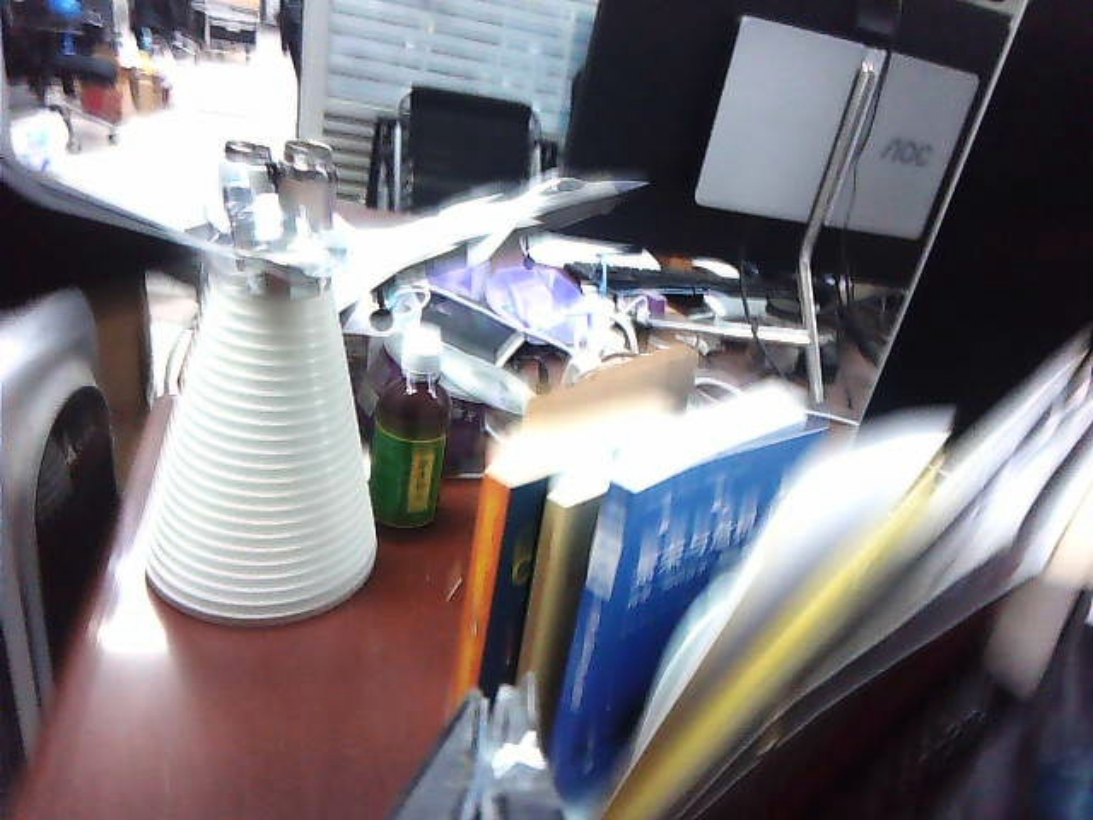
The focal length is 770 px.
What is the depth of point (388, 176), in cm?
245.6
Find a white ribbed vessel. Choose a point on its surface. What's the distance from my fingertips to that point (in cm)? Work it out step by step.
Where the fingertips would meet: pixel (483, 710), depth ≈ 9.6 cm
White ribbed vessel: pixel (263, 530), depth ≈ 53.5 cm
Forward = object depth − fingertip depth = 53.5 − 9.6 = 43.9 cm
Right of the fingertips ≈ -19.2 cm
Down from the fingertips ≈ 4.7 cm
Total distance = √(forward² + right² + down²) = √(43.9² + (-19.2)² + 4.7²) = 48.1 cm
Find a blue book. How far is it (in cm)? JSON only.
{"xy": [680, 511], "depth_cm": 38.8}
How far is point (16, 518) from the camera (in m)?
0.494
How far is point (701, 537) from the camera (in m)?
0.414
